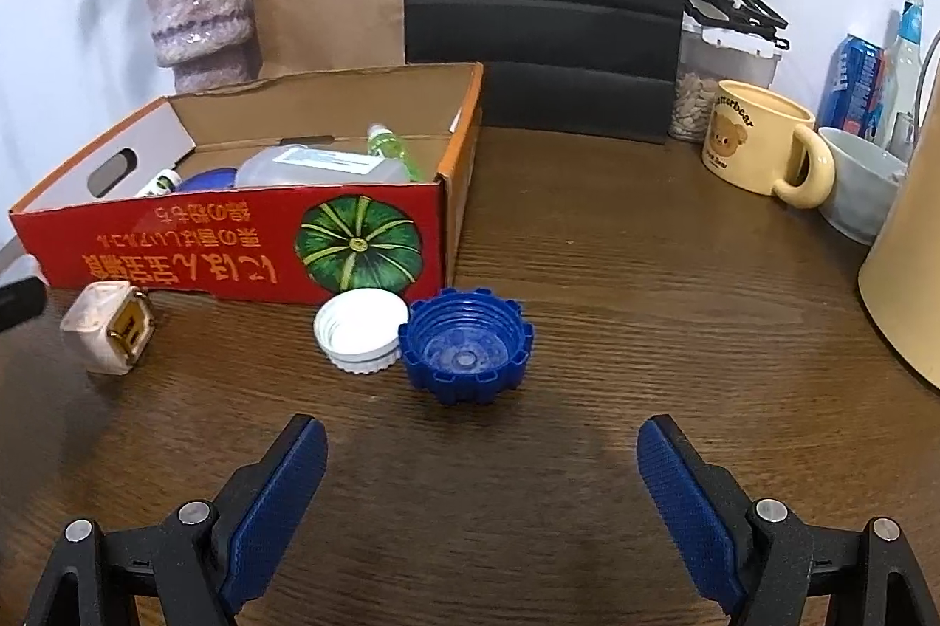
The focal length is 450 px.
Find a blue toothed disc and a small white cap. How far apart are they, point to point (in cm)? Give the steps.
Blue toothed disc: pixel (467, 344), depth ≈ 18.0 cm
Small white cap: pixel (356, 327), depth ≈ 18.6 cm
Offset in the image plane ≈ 4.7 cm
Depth offset = 18.6 - 18.0 = 0.6 cm
Straight-line distance = √(offset in the image plane² + depth offset²) = √(4.7² + 0.6²) = 4.7 cm
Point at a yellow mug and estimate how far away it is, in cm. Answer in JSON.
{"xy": [762, 137], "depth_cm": 29.7}
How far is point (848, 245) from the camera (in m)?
0.274
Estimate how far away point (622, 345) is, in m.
0.200
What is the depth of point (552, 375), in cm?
18.7
